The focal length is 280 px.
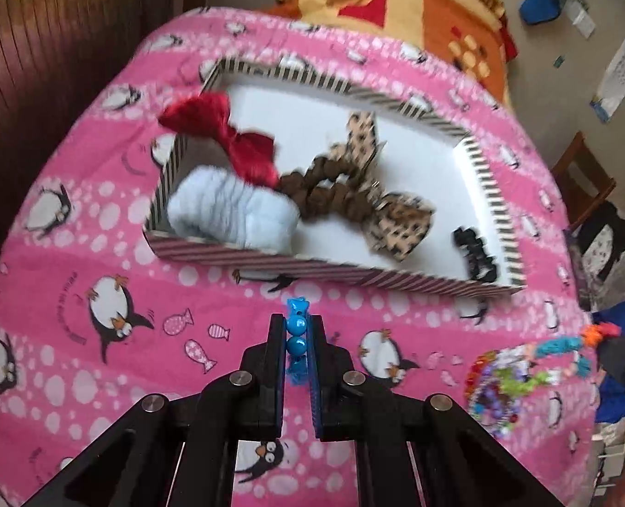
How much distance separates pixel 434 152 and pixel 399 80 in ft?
0.467

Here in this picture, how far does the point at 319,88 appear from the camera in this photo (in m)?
0.287

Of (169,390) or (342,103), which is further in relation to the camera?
(342,103)

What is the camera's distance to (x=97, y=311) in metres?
0.146

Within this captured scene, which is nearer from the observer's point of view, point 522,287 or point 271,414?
point 271,414

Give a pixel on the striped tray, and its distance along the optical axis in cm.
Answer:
(325,274), 18.9 cm

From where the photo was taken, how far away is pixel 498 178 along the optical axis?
365 mm

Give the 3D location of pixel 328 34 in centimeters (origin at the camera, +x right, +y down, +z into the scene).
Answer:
(3.4, -36.6, 37.1)

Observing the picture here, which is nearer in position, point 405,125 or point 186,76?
point 186,76

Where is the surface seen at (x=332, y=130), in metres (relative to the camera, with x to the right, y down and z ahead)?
(0.023, -0.130, 0.281)

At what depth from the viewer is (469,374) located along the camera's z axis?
20.8 centimetres

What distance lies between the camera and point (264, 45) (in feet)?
1.052

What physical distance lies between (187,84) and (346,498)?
408 millimetres

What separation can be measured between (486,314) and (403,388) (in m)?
0.127

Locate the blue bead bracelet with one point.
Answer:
(296, 338)

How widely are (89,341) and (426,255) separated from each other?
277mm

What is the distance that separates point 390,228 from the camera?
8.65 inches

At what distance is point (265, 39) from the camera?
32.9cm

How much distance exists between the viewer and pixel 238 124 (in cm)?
24.8
